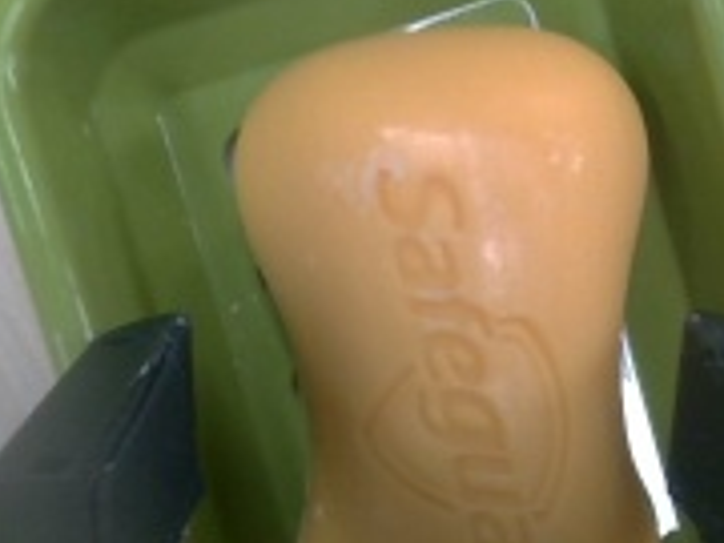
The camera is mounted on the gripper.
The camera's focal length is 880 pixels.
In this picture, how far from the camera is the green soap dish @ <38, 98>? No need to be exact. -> 11 cm
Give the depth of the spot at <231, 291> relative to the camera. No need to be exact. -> 13 cm
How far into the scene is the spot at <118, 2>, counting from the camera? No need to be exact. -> 11 cm
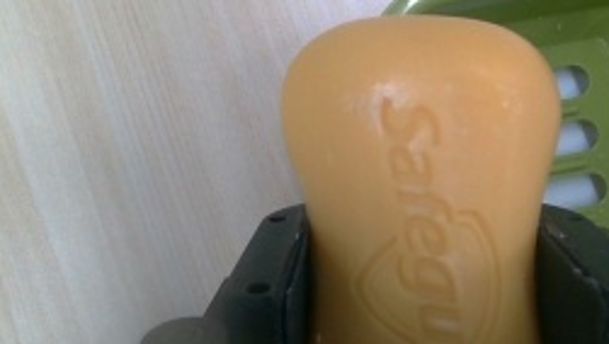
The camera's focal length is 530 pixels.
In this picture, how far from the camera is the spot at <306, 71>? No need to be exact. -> 8 cm
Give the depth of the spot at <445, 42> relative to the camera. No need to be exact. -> 8 cm
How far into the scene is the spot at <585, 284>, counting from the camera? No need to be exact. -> 7 cm
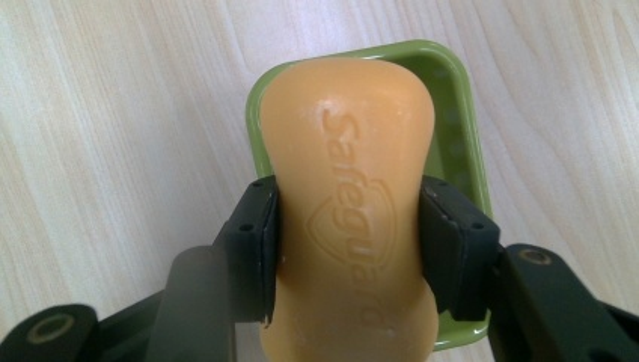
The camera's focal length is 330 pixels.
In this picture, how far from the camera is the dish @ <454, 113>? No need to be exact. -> 14 cm
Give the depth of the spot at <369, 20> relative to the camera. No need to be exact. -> 17 cm
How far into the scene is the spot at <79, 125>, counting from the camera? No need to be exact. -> 16 cm
